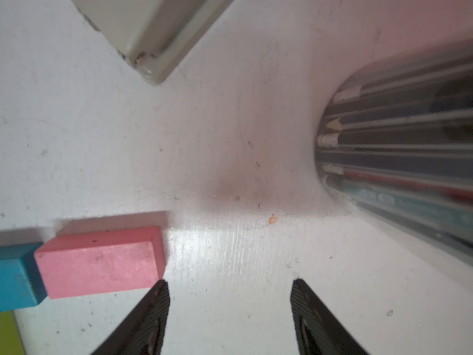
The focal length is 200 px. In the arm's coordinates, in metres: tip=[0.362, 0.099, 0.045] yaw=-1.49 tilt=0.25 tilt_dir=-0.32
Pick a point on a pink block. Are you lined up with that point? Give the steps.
Pink block: at (100, 260)
Where the gripper would land: (229, 248)
Offset right in the picture ≈ -0.071 m
Offset up in the picture ≈ 0.006 m (as if seen from straight overhead; perspective puts the point's pixel below the landing spot)
Picture right, in the arm's axes = (cos(yaw), sin(yaw)) = (cos(-1.49), sin(-1.49)) = (0.081, -0.997)
Picture up, in the arm's axes = (-sin(yaw), cos(yaw)) = (0.997, 0.081)
Move = offset right * picture right + offset up * picture up = -0.071 * (0.081, -0.997) + 0.006 * (0.997, 0.081) = (0.000, 0.071) m
Target = tip + move = (0.362, 0.099) + (0.000, 0.071) = (0.362, 0.170) m
Length of the move = sqrt(0.000^2 + 0.071^2) = 0.071 m
Lined up (within 0.02 m)? 0.071 >= 0.02, so no
